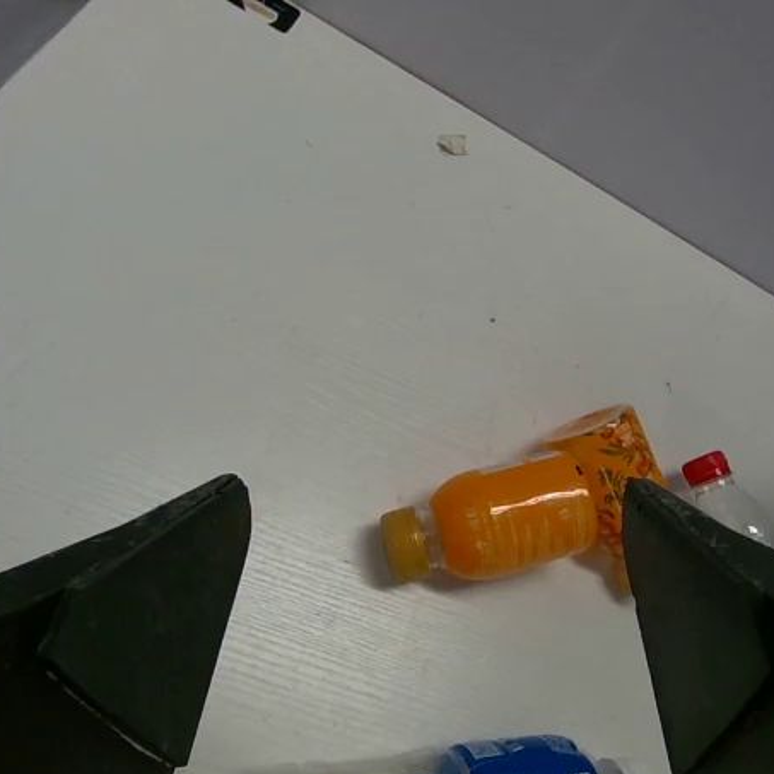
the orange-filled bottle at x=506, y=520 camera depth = 0.370 metres.
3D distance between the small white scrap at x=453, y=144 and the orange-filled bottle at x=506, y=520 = 0.338 metres.
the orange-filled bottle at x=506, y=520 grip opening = 0.060 metres.
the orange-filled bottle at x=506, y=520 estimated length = 0.119 metres.
